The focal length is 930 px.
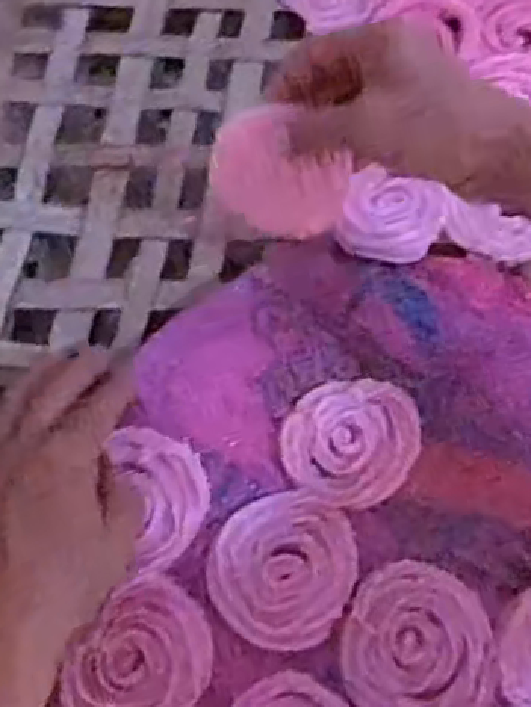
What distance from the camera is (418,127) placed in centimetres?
42.9

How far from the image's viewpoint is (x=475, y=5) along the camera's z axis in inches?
23.55

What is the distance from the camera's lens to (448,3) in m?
0.60

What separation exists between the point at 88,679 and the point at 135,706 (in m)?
0.03

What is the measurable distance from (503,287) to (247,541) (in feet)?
0.69

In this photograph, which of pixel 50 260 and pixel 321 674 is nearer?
pixel 321 674

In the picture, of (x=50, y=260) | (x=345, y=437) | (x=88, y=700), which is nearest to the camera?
(x=88, y=700)

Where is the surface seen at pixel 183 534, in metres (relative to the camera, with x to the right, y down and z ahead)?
(-0.041, 0.092, 0.473)

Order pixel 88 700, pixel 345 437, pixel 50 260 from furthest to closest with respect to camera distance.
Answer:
pixel 50 260 > pixel 345 437 > pixel 88 700

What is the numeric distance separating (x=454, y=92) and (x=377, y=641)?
0.877 ft

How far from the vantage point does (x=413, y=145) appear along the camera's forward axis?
433 millimetres

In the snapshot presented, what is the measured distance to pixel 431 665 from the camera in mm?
460

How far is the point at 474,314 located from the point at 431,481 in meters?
0.10

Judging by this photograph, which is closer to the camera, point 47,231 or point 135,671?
point 135,671

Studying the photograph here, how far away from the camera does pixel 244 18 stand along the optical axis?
1.986 feet

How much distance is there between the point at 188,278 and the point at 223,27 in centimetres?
17.9

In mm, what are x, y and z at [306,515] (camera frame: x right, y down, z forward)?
(21, 84, 481)

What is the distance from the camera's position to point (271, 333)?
521 millimetres

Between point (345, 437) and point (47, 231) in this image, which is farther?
point (47, 231)

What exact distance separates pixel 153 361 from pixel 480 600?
0.21m

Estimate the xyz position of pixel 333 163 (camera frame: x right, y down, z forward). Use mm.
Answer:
(35, -98, 478)

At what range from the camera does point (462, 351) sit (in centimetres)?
52.4

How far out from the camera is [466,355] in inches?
20.59
